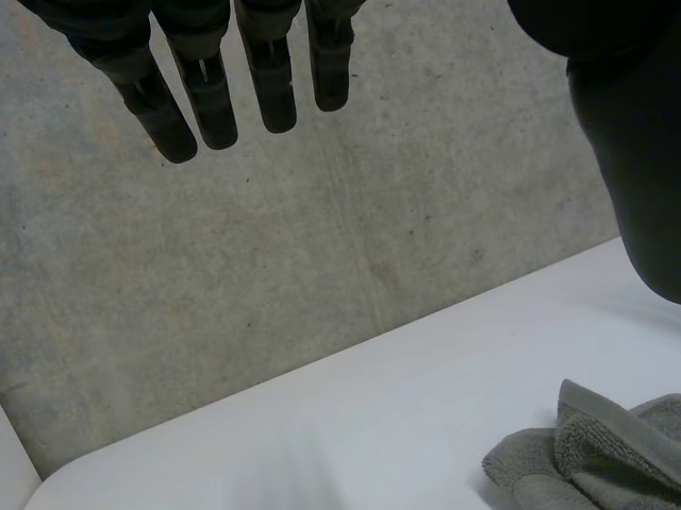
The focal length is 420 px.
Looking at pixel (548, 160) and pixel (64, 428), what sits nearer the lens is pixel (64, 428).
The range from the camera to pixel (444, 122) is 70.8 cm.
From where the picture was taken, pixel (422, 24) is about 67.9 cm away.
